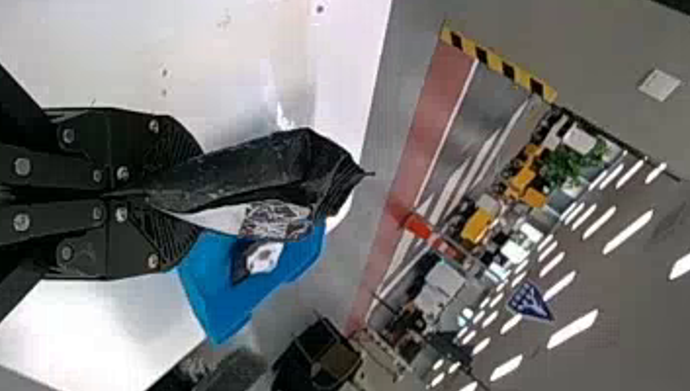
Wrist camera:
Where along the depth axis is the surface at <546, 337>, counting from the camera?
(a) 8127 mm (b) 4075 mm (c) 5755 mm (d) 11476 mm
(c)
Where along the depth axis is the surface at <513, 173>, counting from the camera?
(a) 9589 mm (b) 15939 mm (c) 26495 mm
(a)
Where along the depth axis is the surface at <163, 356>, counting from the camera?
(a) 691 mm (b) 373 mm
(a)
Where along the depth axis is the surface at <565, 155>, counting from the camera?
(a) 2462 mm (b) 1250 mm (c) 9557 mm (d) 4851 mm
(c)
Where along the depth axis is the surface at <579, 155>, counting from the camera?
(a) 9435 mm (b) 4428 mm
(a)
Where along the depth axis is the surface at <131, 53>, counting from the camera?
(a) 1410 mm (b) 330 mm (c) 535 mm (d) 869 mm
(b)
